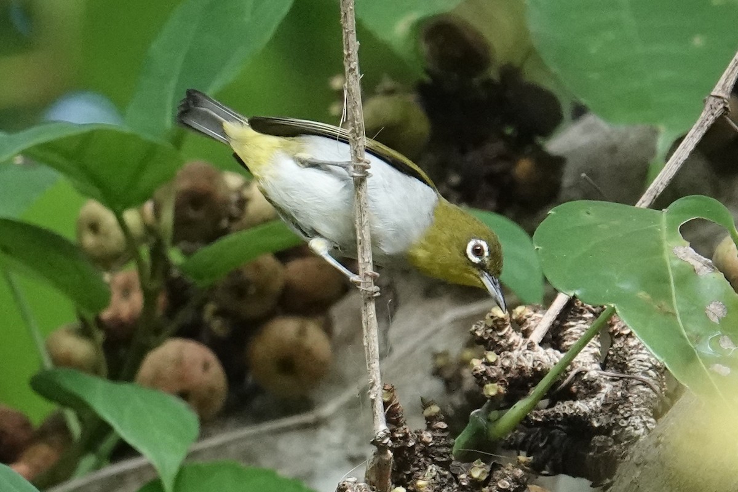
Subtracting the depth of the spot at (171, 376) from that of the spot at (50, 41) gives 11.9 cm.
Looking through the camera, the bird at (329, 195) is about 29.7 cm away.
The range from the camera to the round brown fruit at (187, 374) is 32.4 cm.
